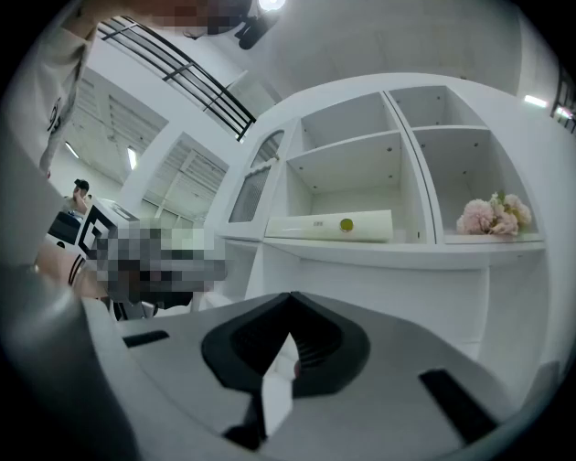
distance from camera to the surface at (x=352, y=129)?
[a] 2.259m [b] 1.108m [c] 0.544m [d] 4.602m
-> c
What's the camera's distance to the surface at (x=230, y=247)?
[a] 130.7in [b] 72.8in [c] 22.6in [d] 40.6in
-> c
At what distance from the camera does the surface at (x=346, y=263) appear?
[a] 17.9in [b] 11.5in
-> a
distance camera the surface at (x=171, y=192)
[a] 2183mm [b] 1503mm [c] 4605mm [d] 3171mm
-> a
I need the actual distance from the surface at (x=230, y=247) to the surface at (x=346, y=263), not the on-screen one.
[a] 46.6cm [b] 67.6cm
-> a
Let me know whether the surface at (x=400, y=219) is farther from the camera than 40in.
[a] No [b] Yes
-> a
